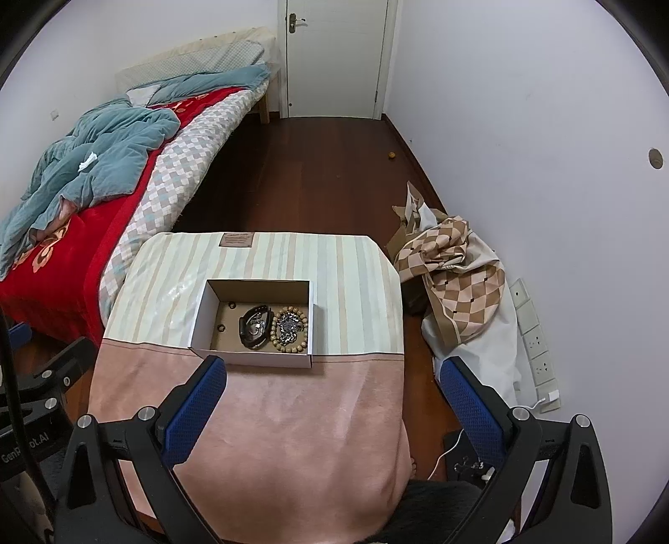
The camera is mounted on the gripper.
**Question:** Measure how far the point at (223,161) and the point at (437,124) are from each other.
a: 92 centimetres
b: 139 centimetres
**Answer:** b

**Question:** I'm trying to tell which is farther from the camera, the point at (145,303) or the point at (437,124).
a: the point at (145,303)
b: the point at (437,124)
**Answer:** b

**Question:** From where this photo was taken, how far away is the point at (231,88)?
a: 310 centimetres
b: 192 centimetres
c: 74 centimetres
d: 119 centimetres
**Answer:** d

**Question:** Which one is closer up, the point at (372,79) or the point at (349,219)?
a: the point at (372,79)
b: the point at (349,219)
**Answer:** b

